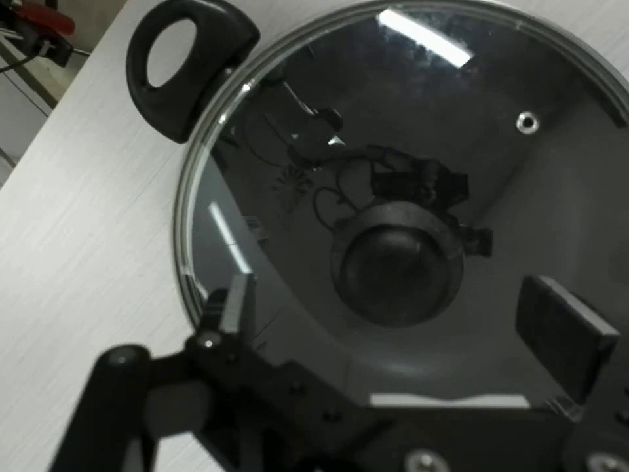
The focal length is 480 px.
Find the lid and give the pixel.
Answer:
(582, 183)

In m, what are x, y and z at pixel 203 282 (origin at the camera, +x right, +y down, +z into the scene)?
(-0.064, 0.027, 0.274)

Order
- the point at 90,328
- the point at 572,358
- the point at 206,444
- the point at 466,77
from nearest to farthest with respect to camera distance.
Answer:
the point at 206,444 → the point at 572,358 → the point at 466,77 → the point at 90,328

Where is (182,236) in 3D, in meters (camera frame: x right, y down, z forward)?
(-0.074, 0.000, 0.268)

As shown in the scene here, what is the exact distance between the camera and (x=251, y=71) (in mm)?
249

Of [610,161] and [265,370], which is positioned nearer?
[265,370]

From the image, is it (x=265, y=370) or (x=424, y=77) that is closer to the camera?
(x=265, y=370)

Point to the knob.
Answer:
[398,275]

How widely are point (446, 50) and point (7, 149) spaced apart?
104.5 cm

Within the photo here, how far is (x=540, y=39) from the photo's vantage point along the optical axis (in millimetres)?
222

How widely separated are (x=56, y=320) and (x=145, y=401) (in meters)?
0.40

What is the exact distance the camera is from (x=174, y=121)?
0.891 feet

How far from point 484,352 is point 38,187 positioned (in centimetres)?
38.9

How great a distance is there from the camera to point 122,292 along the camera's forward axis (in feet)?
1.35

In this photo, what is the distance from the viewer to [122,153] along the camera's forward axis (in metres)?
0.39

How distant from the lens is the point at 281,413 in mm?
85

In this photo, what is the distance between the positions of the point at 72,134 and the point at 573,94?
37.2cm

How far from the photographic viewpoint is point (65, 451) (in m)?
0.08

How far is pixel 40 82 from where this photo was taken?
3.522 feet
